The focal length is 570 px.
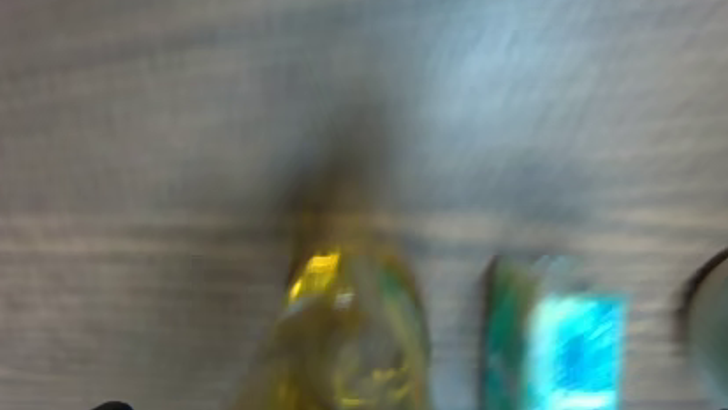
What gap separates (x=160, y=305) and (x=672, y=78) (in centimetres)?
19.3

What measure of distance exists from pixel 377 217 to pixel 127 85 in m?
0.09

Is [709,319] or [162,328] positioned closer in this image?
[709,319]

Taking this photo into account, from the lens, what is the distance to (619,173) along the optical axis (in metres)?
0.19

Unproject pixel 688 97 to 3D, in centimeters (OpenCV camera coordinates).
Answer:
(11.1, -3.7, 18.7)

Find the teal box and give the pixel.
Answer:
(563, 391)

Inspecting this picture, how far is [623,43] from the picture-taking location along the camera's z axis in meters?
0.19

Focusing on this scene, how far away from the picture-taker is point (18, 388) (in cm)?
21.2

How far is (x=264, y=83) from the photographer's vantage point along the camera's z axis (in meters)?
0.19

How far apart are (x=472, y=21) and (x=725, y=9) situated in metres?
0.09

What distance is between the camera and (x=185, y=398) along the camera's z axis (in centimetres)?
20.9

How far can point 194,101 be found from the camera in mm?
196

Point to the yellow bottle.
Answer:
(357, 356)

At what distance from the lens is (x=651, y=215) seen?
19.2 centimetres

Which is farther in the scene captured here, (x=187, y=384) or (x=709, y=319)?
(x=187, y=384)

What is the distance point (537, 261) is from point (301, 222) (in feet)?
0.27

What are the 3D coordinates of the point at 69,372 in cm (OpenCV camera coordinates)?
(-10.4, 6.0, 21.0)

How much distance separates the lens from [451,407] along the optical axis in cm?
20.5
